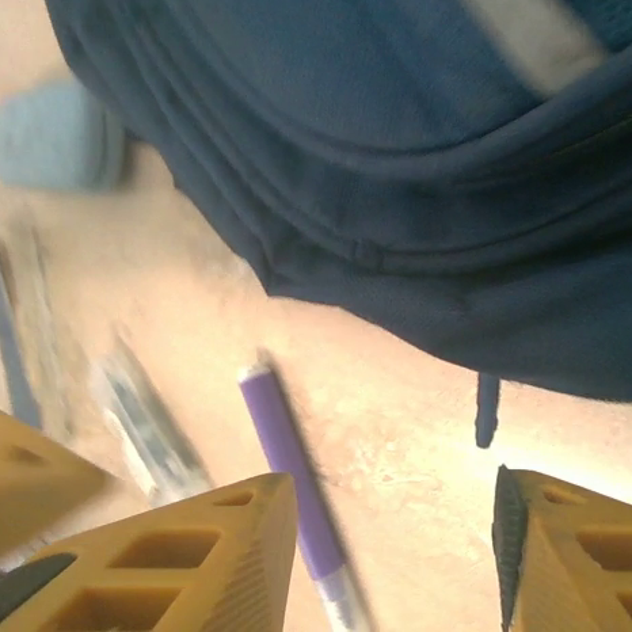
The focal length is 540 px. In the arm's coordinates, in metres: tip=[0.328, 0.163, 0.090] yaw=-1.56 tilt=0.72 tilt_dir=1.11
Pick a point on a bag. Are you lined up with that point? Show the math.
Bag: pixel (563, 183)
Where the gripper would land if it went straight down: (571, 384)
Offset right in the picture: about 0.017 m
Offset up in the picture: about 0.055 m
Picture right, in the arm's axes = (cos(yaw), sin(yaw)) = (cos(-1.56), sin(-1.56)) = (0.011, -1.000)
Picture up, in the arm's axes = (-sin(yaw), cos(yaw)) = (1.000, 0.011)
Move = offset right * picture right + offset up * picture up = 0.017 * (0.011, -1.000) + 0.055 * (1.000, 0.011) = (0.055, -0.016) m
New position = tip + move = (0.328, 0.163) + (0.055, -0.016) = (0.383, 0.147) m
Length of the move = sqrt(0.055^2 + (-0.016)^2) = 0.057 m
Lined up (within 0.02 m)? 0.057 >= 0.02, so no
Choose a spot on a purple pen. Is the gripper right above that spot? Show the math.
Purple pen: pixel (280, 436)
Where the gripper would land if it went straight down: (571, 384)
Offset right in the picture: about -0.129 m
Offset up in the picture: about -0.048 m
Picture right, in the arm's axes = (cos(yaw), sin(yaw)) = (cos(-1.56), sin(-1.56)) = (0.011, -1.000)
Picture up, in the arm's axes = (-sin(yaw), cos(yaw)) = (1.000, 0.011)
Move = offset right * picture right + offset up * picture up = -0.129 * (0.011, -1.000) + (-0.048) * (1.000, 0.011) = (-0.049, 0.128) m
New position = tip + move = (0.328, 0.163) + (-0.049, 0.128) = (0.279, 0.291) m
Length of the move = sqrt((-0.049)^2 + 0.128^2) = 0.137 m
Lined up (within 0.02 m)? 0.137 >= 0.02, so no
